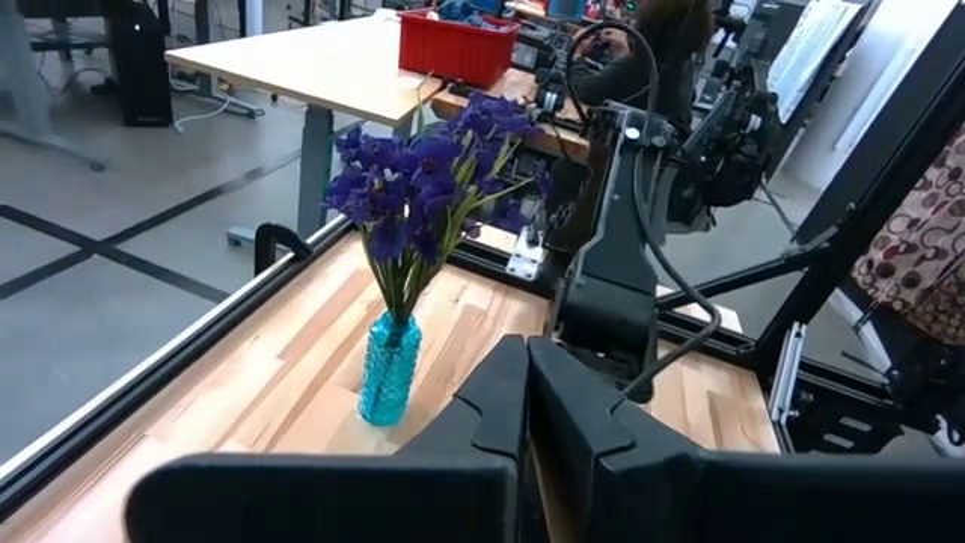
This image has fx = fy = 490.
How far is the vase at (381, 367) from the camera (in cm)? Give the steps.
Real size ≈ 5.4 cm
Endpoints: (363, 365), (414, 373)
Size in the image = √((414 - 363)² + (373 - 365)²) = 52 px
Distance from the camera = focal length × real size / size in the image = 490 × 5.4 / 52 = 50.9 cm
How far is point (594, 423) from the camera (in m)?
0.067
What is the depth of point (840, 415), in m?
0.782
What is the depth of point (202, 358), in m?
0.562
